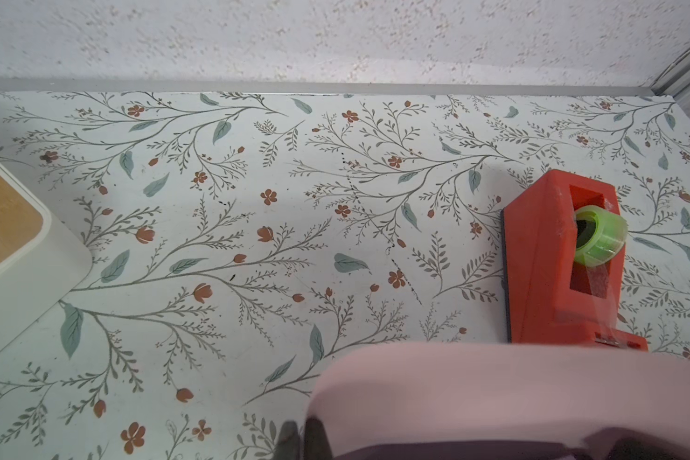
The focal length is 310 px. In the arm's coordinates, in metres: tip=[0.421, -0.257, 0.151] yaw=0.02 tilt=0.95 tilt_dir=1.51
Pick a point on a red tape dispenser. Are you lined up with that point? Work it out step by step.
Red tape dispenser: pixel (562, 222)
Spot straight below the gripper: (288, 433)
Gap right in the picture ≈ 0.214 m
Gap up in the picture ≈ 0.139 m
Picture right, in the arm's axes = (cos(yaw), sin(yaw)) = (cos(0.02), sin(0.02)) = (1.000, 0.020)
Picture up, in the arm's axes = (-sin(yaw), cos(yaw)) = (-0.020, 1.000)
Move = gap right × picture right + gap up × picture up = 0.214 × (1.000, 0.020) + 0.139 × (-0.020, 1.000) = (0.211, 0.143) m
New position = tip + move = (0.421, -0.257) + (0.211, 0.143) = (0.632, -0.114) m
Distance to move = √(0.211² + 0.143²) = 0.255 m
Lined up (within 0.02 m)? 0.255 ≥ 0.02, so no
